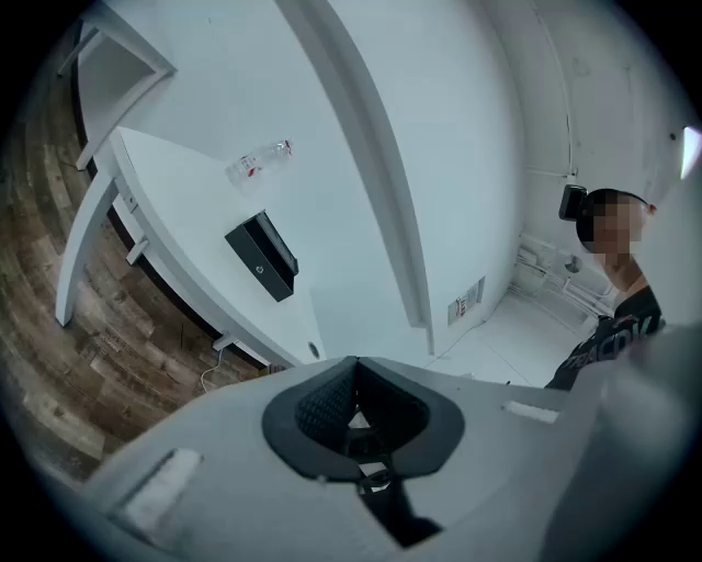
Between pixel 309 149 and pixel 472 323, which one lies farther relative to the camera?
pixel 472 323

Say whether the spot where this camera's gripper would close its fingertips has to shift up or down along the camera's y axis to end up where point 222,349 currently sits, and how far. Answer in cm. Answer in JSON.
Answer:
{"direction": "down", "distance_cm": 43.1}

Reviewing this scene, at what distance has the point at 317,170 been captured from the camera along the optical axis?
0.701m

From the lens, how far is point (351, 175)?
76.3 cm

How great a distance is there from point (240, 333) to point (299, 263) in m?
0.619

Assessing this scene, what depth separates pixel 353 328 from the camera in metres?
1.280

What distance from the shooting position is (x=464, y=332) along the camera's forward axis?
2.006 m

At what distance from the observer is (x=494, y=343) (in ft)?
6.079

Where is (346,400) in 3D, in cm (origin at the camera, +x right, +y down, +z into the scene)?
(-0.4, 7.6, 9.0)

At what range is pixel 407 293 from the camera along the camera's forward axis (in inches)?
52.35

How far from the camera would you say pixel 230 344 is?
959mm

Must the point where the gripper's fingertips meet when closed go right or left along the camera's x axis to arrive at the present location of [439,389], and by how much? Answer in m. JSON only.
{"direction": "right", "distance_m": 0.032}

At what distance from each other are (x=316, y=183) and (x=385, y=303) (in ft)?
3.161

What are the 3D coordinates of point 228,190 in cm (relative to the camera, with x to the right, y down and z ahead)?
(-45.4, -32.5, 48.3)

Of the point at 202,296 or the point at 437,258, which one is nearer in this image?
the point at 202,296

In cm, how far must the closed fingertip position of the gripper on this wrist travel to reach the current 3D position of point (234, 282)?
32.4

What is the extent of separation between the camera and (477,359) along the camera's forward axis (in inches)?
70.41

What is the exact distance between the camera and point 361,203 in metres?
0.853

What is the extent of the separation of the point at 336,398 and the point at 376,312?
1244mm

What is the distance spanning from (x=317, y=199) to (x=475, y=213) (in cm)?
116.7

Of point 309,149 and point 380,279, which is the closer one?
point 309,149

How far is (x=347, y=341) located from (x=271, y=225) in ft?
3.539

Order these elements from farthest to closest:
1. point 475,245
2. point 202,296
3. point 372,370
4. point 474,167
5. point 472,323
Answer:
point 472,323
point 475,245
point 474,167
point 202,296
point 372,370

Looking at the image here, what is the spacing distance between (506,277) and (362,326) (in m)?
2.262

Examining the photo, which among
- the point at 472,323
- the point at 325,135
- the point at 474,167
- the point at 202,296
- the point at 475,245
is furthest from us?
the point at 472,323

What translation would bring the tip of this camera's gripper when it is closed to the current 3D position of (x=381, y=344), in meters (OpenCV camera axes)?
(0.271, 0.580, 1.415)

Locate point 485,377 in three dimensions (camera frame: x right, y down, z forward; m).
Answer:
(1.709, 1.267, 1.602)
